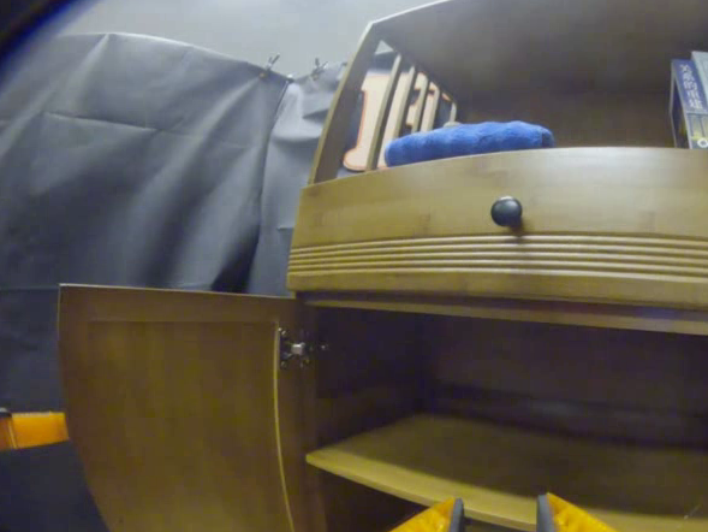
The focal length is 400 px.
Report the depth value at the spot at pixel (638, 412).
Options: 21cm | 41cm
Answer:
41cm
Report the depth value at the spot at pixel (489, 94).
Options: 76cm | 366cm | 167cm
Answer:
76cm
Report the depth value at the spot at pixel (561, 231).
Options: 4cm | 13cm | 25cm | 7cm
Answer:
25cm
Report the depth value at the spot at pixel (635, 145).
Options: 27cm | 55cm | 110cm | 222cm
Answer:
55cm
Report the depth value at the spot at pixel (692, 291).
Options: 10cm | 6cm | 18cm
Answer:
18cm
